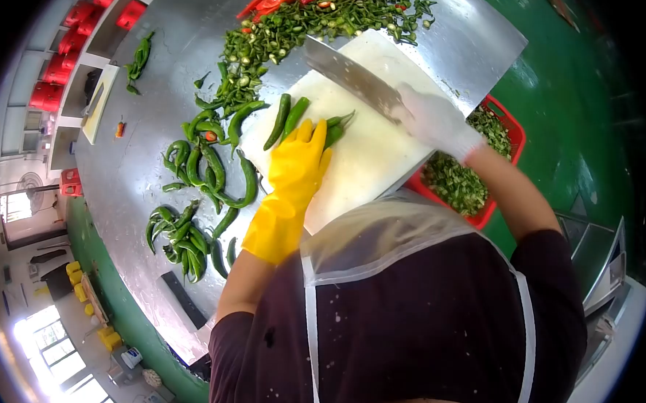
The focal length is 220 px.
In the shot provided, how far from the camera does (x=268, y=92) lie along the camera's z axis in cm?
49.4

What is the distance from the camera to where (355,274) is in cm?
20.6

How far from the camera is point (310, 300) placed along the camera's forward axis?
0.652ft

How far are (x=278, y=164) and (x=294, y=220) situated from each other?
10.5 centimetres

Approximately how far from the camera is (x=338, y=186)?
0.47m

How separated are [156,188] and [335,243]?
2.228ft

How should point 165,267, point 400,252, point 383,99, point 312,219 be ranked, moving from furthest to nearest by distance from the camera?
point 165,267 > point 312,219 > point 383,99 > point 400,252

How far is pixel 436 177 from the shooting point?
0.87 metres

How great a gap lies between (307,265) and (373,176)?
0.28 m

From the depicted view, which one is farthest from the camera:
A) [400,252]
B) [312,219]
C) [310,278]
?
[312,219]

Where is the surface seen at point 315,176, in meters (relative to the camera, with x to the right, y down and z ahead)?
(-0.013, -0.044, 0.393)

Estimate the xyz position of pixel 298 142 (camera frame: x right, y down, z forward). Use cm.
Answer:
(-4.3, -10.4, 38.6)

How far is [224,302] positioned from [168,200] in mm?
468

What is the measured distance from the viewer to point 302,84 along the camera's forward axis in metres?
0.45

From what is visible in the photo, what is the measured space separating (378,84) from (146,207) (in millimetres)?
804

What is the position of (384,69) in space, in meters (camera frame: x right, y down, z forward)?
(0.133, -0.285, 0.408)

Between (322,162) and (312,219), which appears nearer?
(322,162)

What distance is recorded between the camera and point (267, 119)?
47.4 cm

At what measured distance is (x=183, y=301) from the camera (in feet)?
1.94

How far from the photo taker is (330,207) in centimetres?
47.5

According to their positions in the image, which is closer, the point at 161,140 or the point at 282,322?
the point at 282,322

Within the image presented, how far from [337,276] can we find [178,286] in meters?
0.69

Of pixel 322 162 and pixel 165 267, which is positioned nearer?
pixel 322 162
